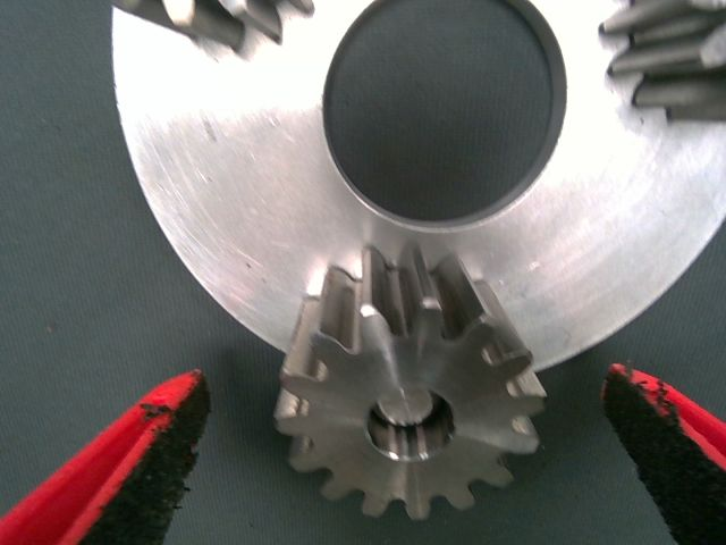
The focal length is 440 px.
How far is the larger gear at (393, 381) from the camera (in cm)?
8.2
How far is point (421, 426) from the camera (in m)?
0.09
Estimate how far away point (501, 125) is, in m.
0.10
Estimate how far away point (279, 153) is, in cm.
9.6
